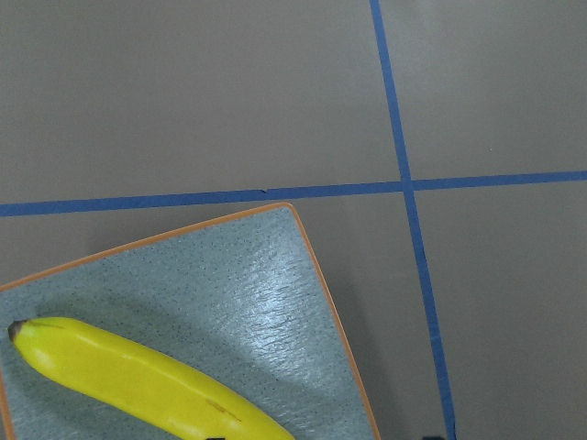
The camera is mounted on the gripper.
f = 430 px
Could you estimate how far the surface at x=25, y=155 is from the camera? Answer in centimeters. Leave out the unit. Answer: 34.6
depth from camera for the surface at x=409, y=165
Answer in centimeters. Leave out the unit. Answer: 40.7
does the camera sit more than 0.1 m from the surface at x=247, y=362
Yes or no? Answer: Yes.
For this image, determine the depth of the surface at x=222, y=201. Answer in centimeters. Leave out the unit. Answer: 36.7
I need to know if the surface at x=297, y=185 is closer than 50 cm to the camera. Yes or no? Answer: Yes.
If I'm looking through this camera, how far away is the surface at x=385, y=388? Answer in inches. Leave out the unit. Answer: 14.0
